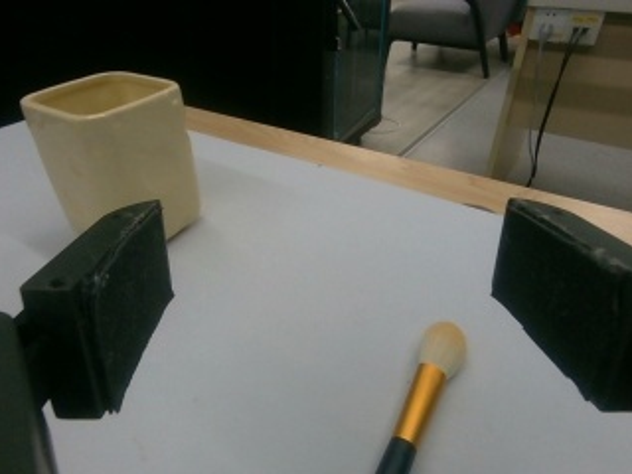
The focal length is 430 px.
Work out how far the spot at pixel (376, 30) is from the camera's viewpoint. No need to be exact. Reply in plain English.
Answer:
The spot at pixel (376, 30) sits 1.86 m from the camera.
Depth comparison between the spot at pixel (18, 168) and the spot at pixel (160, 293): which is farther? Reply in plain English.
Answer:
Looking at the spot at pixel (18, 168) and the spot at pixel (160, 293), the one further back is the spot at pixel (18, 168).
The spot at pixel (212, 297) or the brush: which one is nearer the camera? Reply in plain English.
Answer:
Depth-wise, of the spot at pixel (212, 297) and the brush, the nearer is the brush.
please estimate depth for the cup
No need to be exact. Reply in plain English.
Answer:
Measured from the camera, the cup is 0.26 m away.
